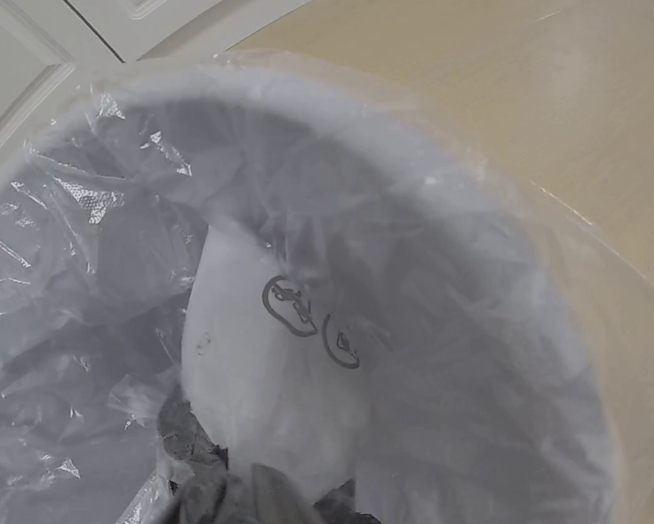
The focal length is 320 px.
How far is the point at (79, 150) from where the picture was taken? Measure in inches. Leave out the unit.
3.3
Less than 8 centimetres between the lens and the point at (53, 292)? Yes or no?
No.
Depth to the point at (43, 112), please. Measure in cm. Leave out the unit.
33.6
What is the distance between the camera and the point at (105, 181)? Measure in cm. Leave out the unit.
9.7
